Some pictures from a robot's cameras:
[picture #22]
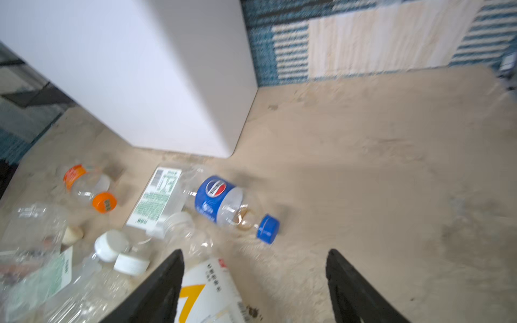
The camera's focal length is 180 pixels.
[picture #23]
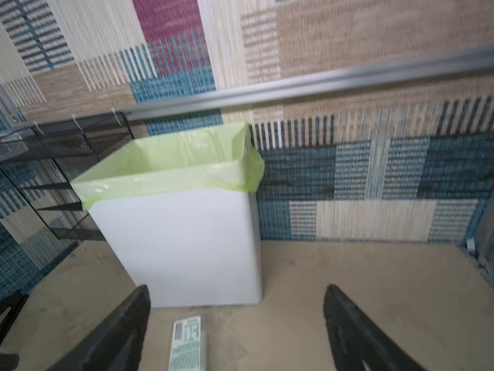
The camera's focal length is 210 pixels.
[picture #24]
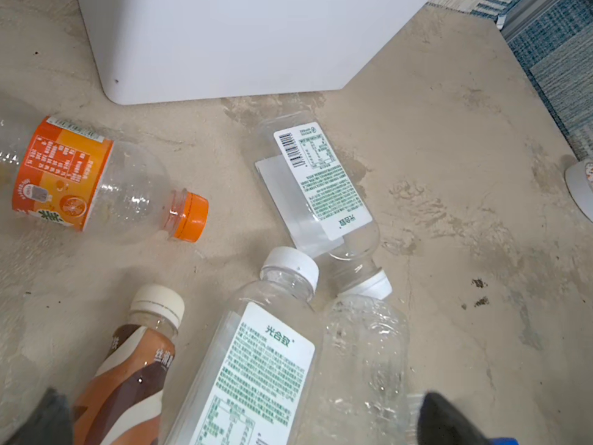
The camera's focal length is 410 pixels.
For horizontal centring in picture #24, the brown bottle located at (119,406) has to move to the right.
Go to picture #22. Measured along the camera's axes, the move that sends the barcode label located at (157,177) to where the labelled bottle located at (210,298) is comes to 120 mm right, 102 mm down and 122 mm back.
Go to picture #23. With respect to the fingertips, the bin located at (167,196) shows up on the left side of the frame.
